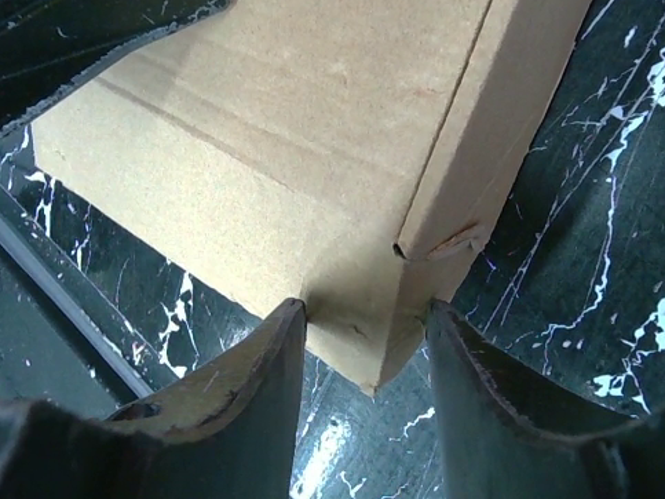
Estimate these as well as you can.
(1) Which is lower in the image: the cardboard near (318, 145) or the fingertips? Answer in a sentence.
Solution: The fingertips are lower in the image.
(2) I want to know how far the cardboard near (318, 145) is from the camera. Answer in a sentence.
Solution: From the viewpoint of this photo, the cardboard is 5.1 inches away.
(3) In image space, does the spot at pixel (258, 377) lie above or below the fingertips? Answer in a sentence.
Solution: In the frame, the spot at pixel (258, 377) is below the fingertips.
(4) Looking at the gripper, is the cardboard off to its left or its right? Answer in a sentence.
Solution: Relative to the end effector, the cardboard falls on the left.
